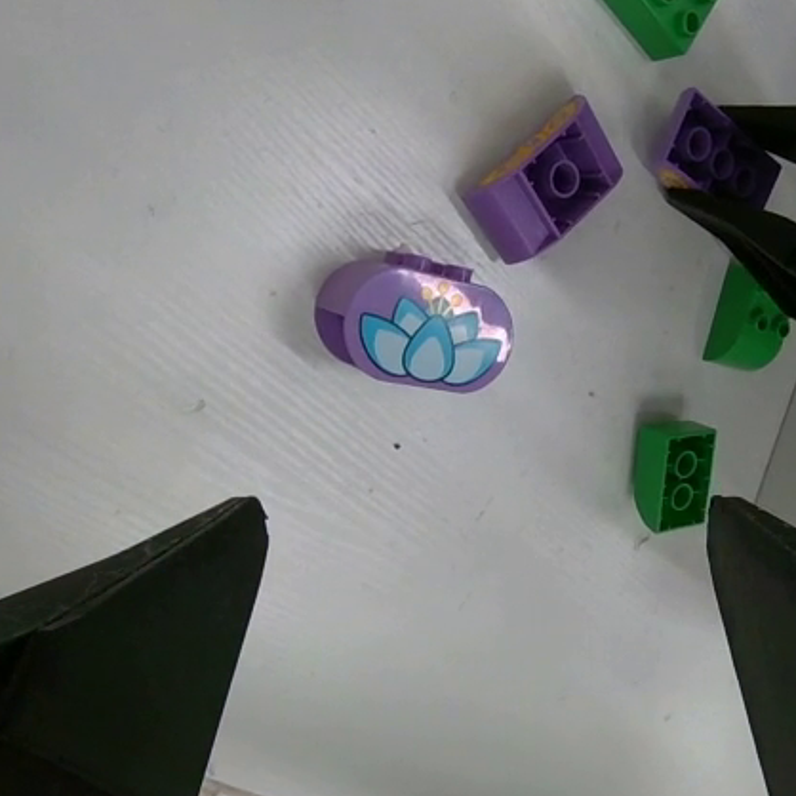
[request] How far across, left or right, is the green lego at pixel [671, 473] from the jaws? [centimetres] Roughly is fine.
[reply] right 8 centimetres
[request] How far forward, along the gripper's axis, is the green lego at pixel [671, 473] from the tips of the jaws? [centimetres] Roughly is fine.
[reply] 12 centimetres
